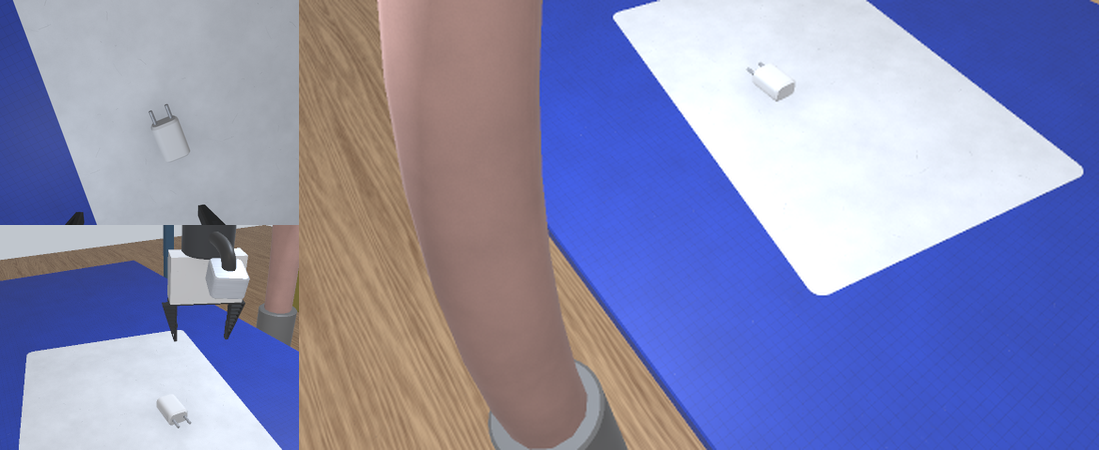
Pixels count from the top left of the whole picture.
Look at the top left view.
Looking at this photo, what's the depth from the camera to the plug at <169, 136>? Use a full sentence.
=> The plug at <169, 136> sits 0.231 metres from the camera.
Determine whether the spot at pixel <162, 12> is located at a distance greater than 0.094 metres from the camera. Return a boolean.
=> True
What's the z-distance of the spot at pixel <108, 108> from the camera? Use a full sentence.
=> Along the camera's viewing axis, the spot at pixel <108, 108> is 0.242 metres out.
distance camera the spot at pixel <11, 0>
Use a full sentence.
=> The camera sees the spot at pixel <11, 0> at a depth of 0.207 metres.
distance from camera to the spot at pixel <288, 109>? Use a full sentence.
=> The camera is separated from the spot at pixel <288, 109> by 0.259 metres.
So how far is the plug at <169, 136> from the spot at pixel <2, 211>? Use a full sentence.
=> The segment joining the plug at <169, 136> and the spot at pixel <2, 211> has a length of 0.233 metres.
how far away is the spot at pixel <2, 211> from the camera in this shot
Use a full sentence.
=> Measured from the camera, the spot at pixel <2, 211> is 0.267 metres away.
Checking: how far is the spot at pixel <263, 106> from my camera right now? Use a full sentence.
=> The camera's distance to the spot at pixel <263, 106> comes out to 0.256 metres.
